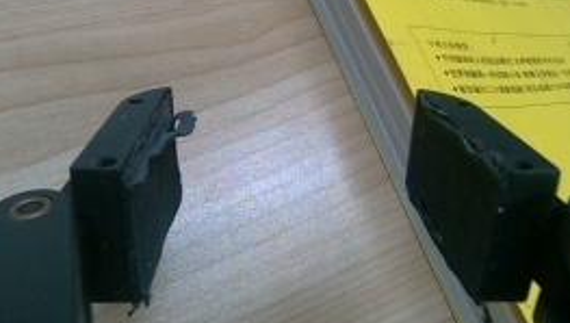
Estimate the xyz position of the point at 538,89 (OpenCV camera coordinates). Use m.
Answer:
(0.094, -0.027, 0.176)

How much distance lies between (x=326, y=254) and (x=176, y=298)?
4.3 cm

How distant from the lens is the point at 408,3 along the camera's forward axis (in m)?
0.169

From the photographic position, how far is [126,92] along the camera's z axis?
0.459ft

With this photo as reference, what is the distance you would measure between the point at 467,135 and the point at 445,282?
69 millimetres

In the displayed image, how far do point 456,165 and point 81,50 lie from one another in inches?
4.52

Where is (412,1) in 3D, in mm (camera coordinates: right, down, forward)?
(47, -59, 171)

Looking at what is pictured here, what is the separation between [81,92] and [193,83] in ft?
0.112

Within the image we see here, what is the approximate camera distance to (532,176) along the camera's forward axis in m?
0.074

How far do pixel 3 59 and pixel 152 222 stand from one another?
86mm

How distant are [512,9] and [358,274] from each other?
13.8cm

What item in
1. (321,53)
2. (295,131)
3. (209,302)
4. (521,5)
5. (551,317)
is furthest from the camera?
(521,5)

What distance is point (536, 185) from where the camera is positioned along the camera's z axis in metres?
0.075

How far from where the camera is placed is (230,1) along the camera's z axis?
0.173m

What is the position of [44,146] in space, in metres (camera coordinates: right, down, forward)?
(-0.065, -0.004, 0.124)

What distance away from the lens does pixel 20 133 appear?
0.124 meters

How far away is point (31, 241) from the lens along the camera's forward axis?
0.064m

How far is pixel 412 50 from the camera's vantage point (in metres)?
0.157

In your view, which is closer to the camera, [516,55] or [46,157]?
[46,157]

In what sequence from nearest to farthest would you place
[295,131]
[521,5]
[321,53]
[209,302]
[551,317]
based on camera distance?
[551,317] < [209,302] < [295,131] < [321,53] < [521,5]

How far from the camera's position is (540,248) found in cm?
8.1

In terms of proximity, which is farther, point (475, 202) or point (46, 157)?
point (46, 157)

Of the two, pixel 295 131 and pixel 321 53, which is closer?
pixel 295 131
